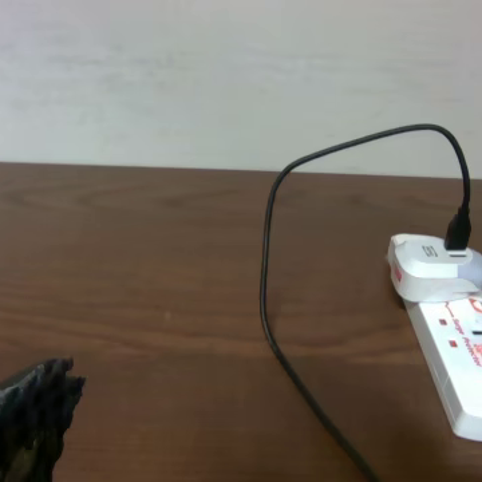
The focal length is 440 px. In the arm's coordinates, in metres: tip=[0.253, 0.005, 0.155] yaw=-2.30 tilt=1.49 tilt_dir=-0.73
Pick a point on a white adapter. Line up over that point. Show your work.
White adapter: at (429, 261)
Spot straight below the gripper: below the picture
Error right in the picture ≈ 0.119 m
Error up in the picture ≈ 0.221 m
Picture right, in the arm's axes = (cos(yaw), sin(yaw)) = (cos(-2.30), sin(-2.30)) = (-0.666, -0.746)
Picture up, in the arm's axes = (-sin(yaw), cos(yaw)) = (0.746, -0.666)
Move = error right * picture right + error up * picture up = 0.119 * (-0.666, -0.746) + 0.221 * (0.746, -0.666) = (0.086, -0.236) m
New position = tip + move = (0.253, 0.005) + (0.086, -0.236) = (0.339, -0.231) m
Distance to move = sqrt(0.086^2 + (-0.236)^2) = 0.251 m
Already lined up (within 0.02 m)? 0.251 >= 0.02, so no
